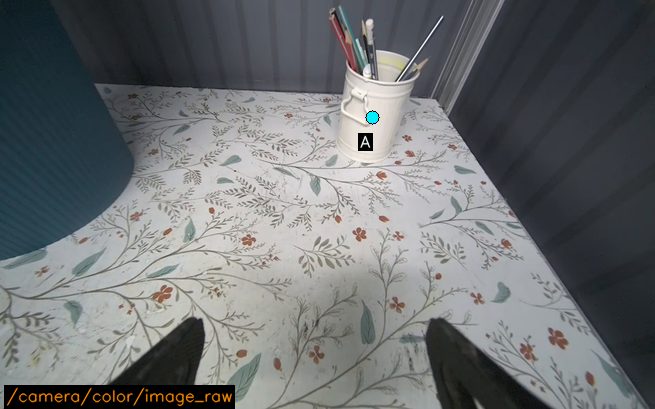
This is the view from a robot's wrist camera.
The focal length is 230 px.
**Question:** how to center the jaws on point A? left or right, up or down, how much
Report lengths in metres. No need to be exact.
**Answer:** 0.08 to the right; 0.04 up

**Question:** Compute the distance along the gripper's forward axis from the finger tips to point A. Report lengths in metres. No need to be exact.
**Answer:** 0.24

